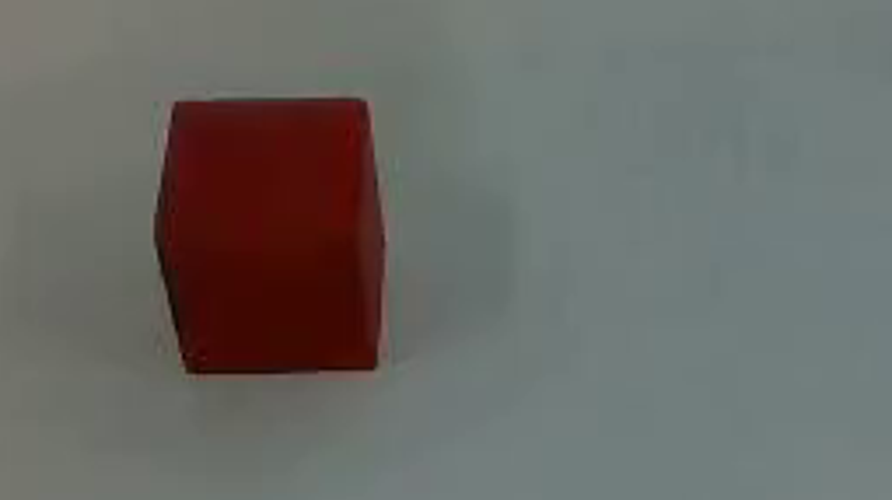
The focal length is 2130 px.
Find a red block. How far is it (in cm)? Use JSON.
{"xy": [267, 215], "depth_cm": 47.9}
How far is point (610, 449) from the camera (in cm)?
50.2
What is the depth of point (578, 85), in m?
0.60
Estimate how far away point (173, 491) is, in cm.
49.5
